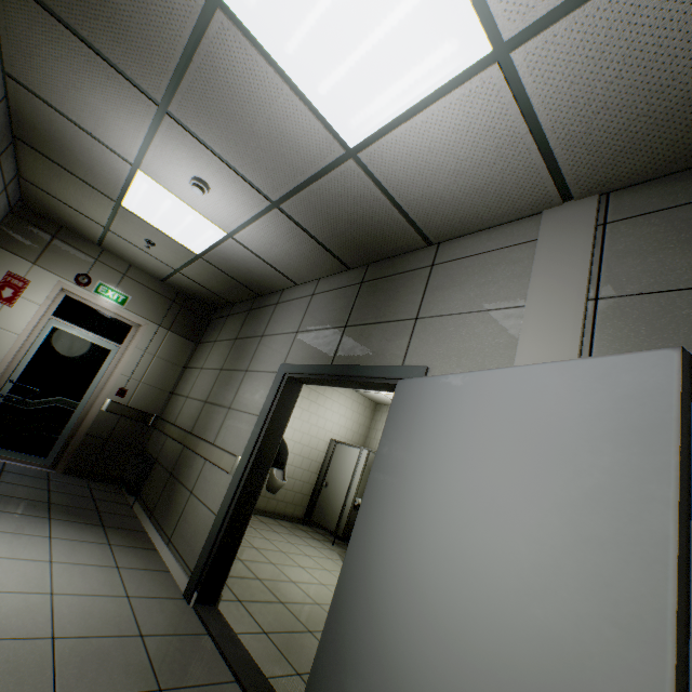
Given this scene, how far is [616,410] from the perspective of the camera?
1078 millimetres

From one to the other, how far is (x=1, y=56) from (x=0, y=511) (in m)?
3.84

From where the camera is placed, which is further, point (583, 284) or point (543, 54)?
point (583, 284)

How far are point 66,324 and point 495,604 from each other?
21.2 ft

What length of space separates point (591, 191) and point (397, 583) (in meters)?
2.31

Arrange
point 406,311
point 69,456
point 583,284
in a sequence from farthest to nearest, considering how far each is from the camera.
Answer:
point 69,456
point 406,311
point 583,284

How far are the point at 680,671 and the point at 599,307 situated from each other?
1417 millimetres

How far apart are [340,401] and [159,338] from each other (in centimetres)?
433

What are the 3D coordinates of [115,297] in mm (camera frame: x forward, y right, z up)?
(5602, -3737, 779)

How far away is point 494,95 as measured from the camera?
5.58ft

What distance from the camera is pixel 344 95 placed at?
1950 mm

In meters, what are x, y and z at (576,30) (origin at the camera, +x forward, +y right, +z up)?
(1.39, 0.93, 1.27)

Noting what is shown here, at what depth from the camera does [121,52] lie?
7.12ft

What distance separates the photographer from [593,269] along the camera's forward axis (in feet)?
6.00

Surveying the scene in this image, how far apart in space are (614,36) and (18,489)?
243 inches

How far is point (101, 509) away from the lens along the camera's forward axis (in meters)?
4.25

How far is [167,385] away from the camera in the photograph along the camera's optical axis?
239 inches

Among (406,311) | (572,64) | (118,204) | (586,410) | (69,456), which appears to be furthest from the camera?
(69,456)

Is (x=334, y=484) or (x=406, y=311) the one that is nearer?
(x=406, y=311)

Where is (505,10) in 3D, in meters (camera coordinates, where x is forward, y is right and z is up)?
(1.41, 0.65, 1.36)

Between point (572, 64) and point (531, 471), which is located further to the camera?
point (572, 64)

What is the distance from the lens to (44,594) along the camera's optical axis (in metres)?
2.35

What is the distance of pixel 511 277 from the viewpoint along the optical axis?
7.11 ft
